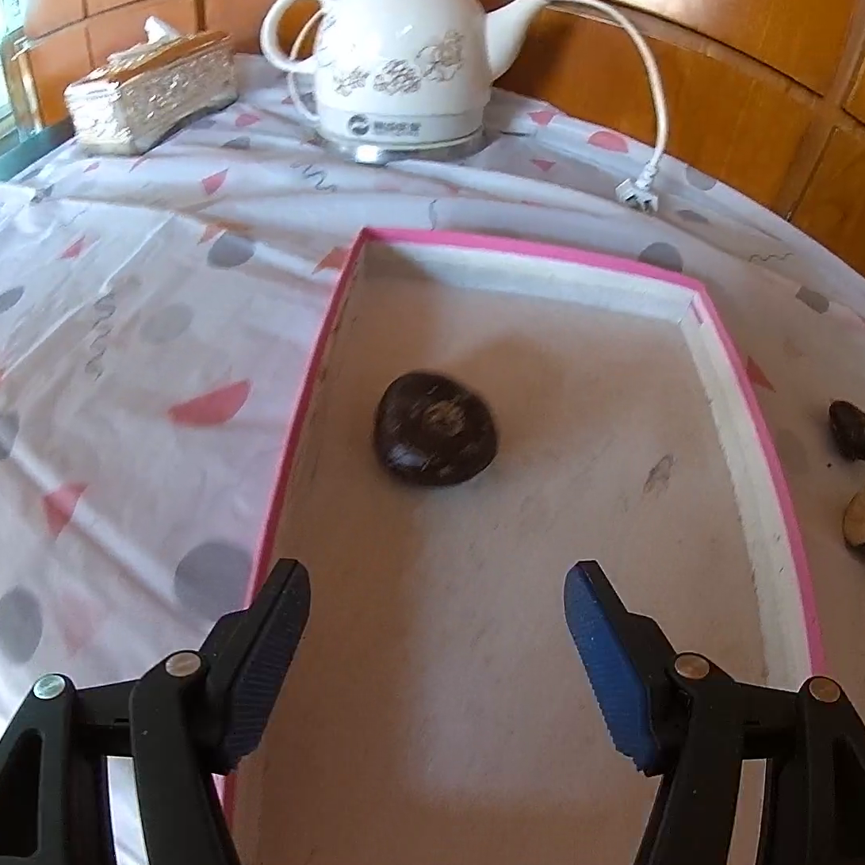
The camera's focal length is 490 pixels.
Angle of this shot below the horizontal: 55 degrees
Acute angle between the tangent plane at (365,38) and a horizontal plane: 69 degrees
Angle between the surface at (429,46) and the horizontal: 71 degrees
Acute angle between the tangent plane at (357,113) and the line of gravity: 5 degrees
